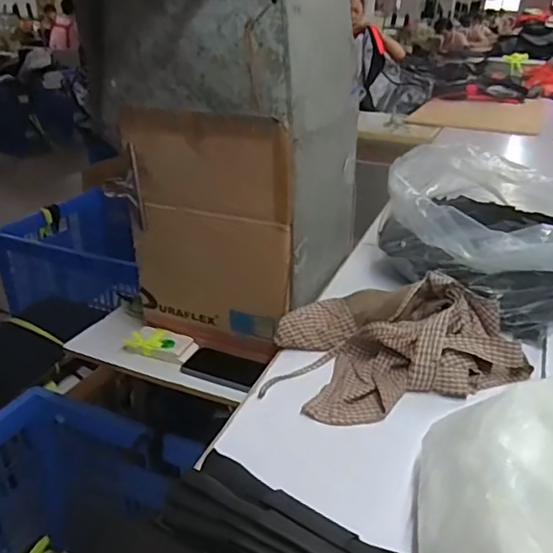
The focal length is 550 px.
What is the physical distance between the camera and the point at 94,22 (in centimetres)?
86.9

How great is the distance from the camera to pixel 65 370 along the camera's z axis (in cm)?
151.0

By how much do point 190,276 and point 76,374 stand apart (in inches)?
29.49

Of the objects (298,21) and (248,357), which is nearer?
(298,21)

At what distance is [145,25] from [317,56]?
0.854 ft

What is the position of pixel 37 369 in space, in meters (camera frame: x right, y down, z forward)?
(-0.582, 0.226, 1.338)

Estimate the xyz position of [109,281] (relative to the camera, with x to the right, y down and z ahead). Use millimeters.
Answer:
(-602, 17, 1992)

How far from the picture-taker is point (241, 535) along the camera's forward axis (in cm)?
54.0

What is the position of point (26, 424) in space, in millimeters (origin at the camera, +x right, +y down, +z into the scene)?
(-534, 316, 1174)

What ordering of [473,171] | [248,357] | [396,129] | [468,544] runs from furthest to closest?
[396,129] > [473,171] > [248,357] > [468,544]

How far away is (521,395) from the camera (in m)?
0.541

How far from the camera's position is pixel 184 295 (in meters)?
0.982

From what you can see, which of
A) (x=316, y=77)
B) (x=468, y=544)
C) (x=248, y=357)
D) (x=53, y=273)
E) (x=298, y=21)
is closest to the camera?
(x=468, y=544)

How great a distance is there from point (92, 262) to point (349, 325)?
129.0cm

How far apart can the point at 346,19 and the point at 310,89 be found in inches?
8.94

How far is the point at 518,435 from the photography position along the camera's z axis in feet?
1.644

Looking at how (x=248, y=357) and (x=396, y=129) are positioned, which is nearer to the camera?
(x=248, y=357)

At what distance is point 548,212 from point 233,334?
2.212ft

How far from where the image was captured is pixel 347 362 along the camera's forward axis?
2.760 feet

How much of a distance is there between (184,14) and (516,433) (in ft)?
2.291

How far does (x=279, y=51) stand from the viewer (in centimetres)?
76.1

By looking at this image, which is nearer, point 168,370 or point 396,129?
point 168,370

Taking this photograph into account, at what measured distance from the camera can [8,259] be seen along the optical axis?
6.314ft
